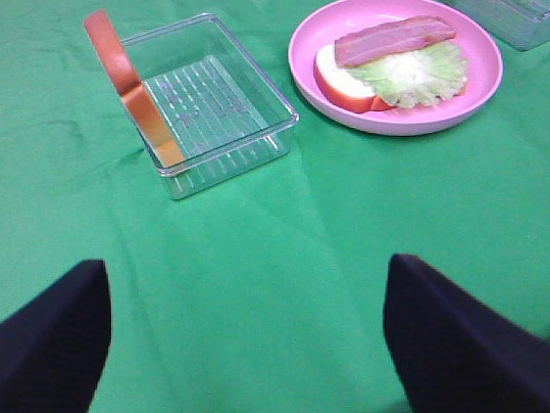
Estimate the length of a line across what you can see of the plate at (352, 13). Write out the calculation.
Physical size ≈ 20.7 cm
Edges: (290, 64), (502, 64)
Size in the image = 502 − 290 = 212 px
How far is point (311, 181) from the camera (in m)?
0.451
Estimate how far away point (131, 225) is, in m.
0.430
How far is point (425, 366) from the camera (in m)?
0.099
